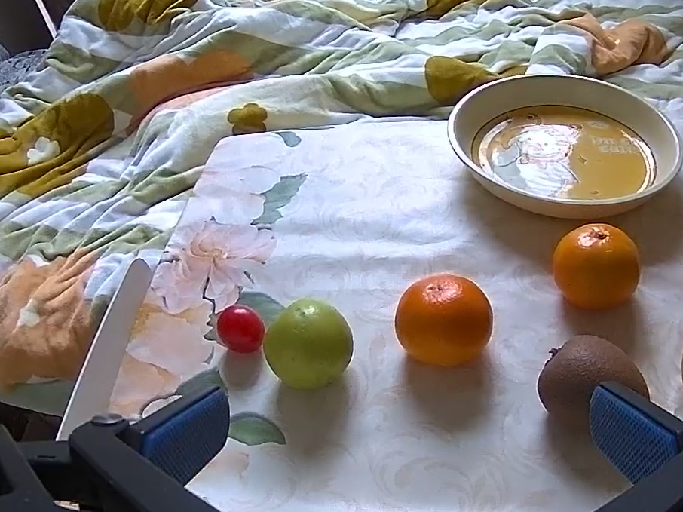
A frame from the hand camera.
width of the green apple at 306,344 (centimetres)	5.1
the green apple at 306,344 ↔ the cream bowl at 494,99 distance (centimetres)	31.2
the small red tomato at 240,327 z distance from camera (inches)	13.4
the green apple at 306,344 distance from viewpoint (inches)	12.1
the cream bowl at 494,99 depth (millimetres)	507
